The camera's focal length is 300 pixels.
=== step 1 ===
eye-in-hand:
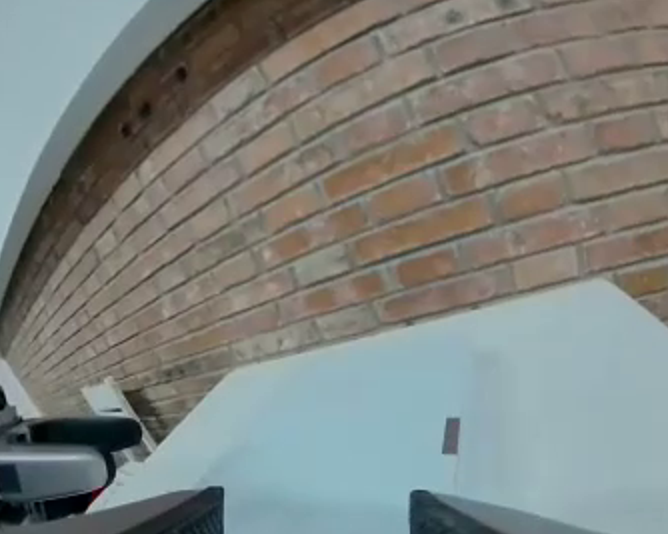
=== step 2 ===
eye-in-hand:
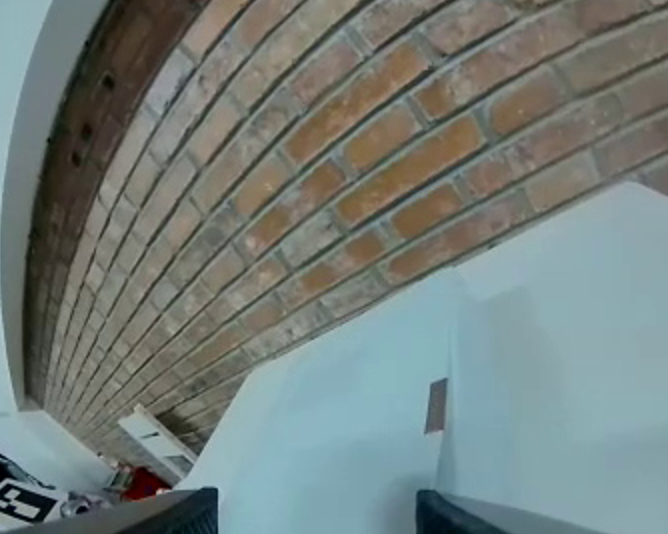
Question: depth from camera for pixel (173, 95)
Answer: around 44.6 cm

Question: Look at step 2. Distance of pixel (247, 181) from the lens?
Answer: around 48.5 cm

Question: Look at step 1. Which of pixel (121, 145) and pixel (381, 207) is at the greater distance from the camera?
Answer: pixel (121, 145)

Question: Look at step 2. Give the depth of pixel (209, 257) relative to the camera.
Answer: around 56.5 cm

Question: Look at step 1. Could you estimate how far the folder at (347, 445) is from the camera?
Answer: around 31.3 cm

